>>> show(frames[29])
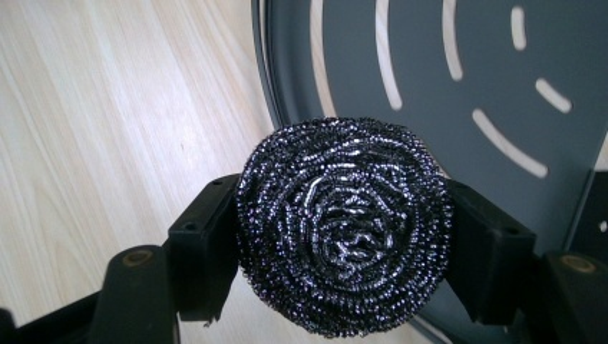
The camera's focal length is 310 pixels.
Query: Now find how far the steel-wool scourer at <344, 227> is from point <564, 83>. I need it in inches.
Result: 7.8
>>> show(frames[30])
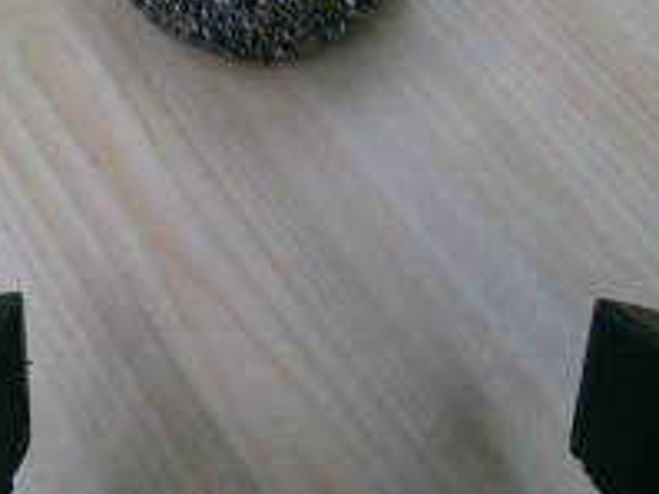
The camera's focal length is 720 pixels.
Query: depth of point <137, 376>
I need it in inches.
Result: 4.8
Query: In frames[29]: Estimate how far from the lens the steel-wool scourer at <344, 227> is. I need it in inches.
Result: 2.6
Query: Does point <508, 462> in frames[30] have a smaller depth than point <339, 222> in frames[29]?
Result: No
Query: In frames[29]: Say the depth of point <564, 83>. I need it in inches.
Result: 7.2
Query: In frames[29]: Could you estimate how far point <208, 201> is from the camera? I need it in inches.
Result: 3.1
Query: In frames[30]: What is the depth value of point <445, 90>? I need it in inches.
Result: 5.6
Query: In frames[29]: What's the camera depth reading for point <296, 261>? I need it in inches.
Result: 2.6
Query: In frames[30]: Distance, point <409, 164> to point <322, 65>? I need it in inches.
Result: 1.0
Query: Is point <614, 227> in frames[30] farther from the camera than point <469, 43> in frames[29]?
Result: No
